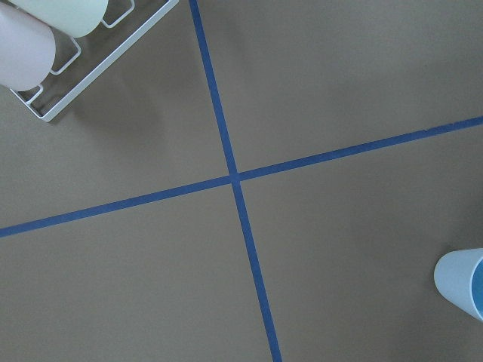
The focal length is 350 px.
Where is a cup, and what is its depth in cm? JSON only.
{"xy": [27, 43], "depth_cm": 32.1}
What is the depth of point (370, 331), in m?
0.390
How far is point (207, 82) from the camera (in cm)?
43.0
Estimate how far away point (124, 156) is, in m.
0.420
